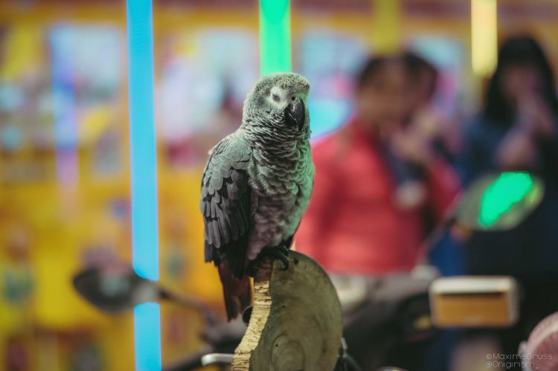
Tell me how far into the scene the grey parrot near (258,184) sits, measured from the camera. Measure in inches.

Approximately 40.0 in.

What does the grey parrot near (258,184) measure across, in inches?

Approximately 5.0 in.

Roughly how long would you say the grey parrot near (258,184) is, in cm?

Approximately 30.0 cm.

